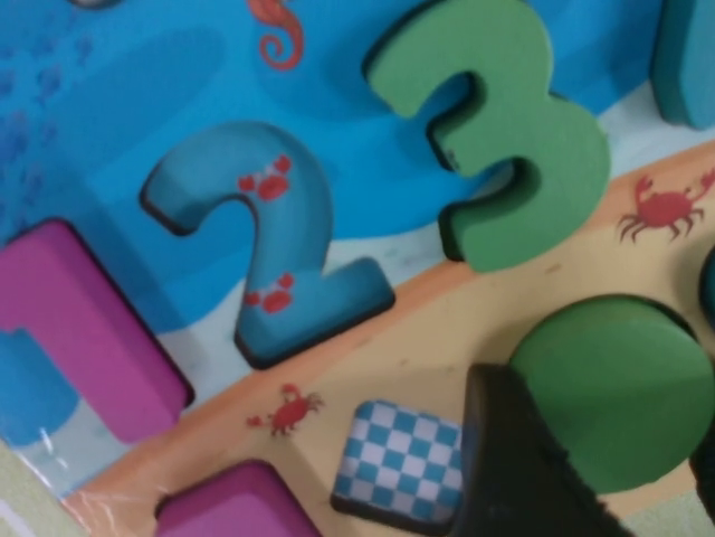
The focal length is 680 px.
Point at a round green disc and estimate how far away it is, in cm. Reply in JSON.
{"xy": [619, 379], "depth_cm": 10.8}
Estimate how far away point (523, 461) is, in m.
0.080
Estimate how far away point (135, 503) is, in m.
0.123
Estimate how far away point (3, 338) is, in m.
0.109
